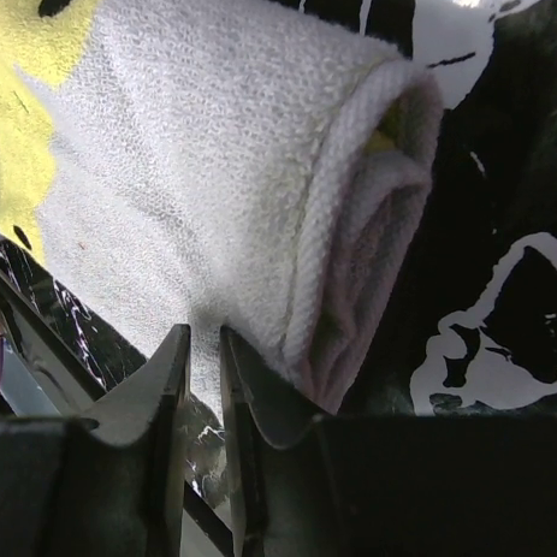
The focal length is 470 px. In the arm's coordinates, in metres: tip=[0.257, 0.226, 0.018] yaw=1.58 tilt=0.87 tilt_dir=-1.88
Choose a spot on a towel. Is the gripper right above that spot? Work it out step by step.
Towel: at (196, 171)
Going straight down, the gripper lands at: (204, 334)
Gap right in the image ≈ 0.007 m
Gap up in the image ≈ 0.059 m
Image right, in the arm's axes = (cos(yaw), sin(yaw)) = (cos(1.58), sin(1.58)) = (-0.009, 1.000)
Image up, in the arm's axes = (-sin(yaw), cos(yaw)) = (-1.000, -0.009)
Move = gap right * image right + gap up * image up = 0.007 * (-0.009, 1.000) + 0.059 * (-1.000, -0.009) = (-0.059, 0.006) m
Goal = tip + move = (0.257, 0.226) + (-0.059, 0.006) = (0.198, 0.232) m
Length of the move = sqrt((-0.059)^2 + 0.006^2) = 0.059 m
Lined up (within 0.02 m)? 0.059 >= 0.02, so no
